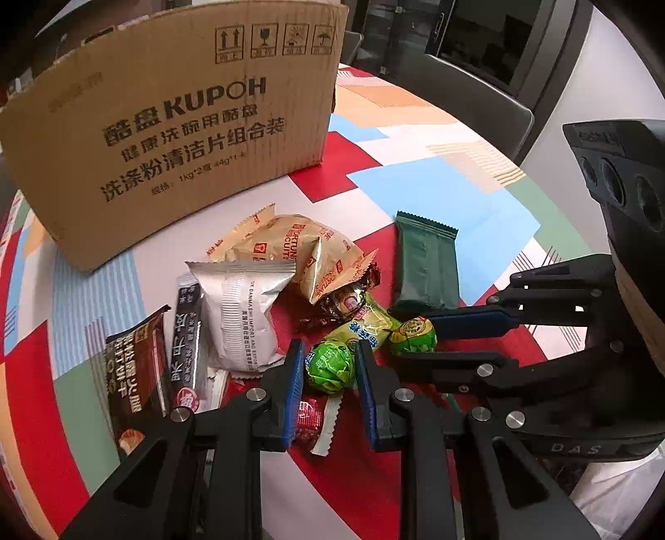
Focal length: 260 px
To fit around the bright green wrapper @ 328,364, the fingers should spread 0.8 inches.
Looking through the camera, the dark snack packet @ 426,265 is about 6.3 inches away.
The distance separating the large brown cardboard box @ 176,111 and the dark snack packet @ 426,265 is roughly 7.2 inches.
